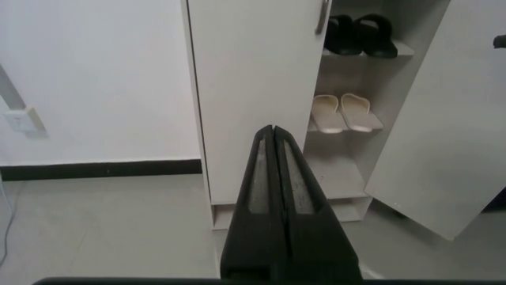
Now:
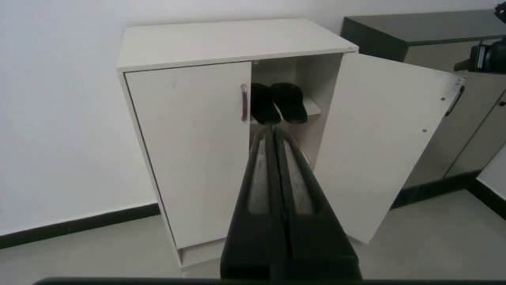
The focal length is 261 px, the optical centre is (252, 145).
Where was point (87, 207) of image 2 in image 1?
[128, 151]
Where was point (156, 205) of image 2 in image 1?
[199, 161]
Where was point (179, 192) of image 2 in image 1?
[226, 124]
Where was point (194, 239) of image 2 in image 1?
[234, 195]
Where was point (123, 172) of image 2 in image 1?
[168, 116]
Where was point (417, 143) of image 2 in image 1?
out of view
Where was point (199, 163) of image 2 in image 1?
[256, 86]
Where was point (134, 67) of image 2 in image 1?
out of view
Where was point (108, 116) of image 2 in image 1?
[161, 43]
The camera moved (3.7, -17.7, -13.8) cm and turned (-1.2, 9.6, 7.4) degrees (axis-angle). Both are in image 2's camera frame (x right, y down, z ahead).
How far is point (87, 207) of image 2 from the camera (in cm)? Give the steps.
In image 1: (128, 151)
Lens distortion: small
Without the rotation = (128, 151) rotated by (1.2, -9.6, -7.4) degrees = (71, 166)
Shift in y = 166 - 207 = -41 px
Pixels from centre = 166 - 145 = 21 px
Depth = (focal length * move down - pixels from centre * move ahead) / shift = (261 * (-17.7) - 21 * (-13.8)) / (-41) = (-4619.7 - (-289.8)) / (-41) = -4329.9 / (-41) = 105.6 cm
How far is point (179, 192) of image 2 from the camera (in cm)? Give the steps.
In image 1: (226, 124)
Lens distortion: small
Without the rotation = (226, 124) rotated by (1.2, -9.6, -7.4) degrees = (178, 124)
Shift in y = 124 - 192 = -68 px
Pixels from centre = 124 - 145 = -21 px
Depth = (focal length * move down - pixels from centre * move ahead) / shift = (261 * (-17.7) - (-21) * (-13.8)) / (-68) = (-4619.7 - 289.8) / (-68) = -4909.5 / (-68) = 72.2 cm
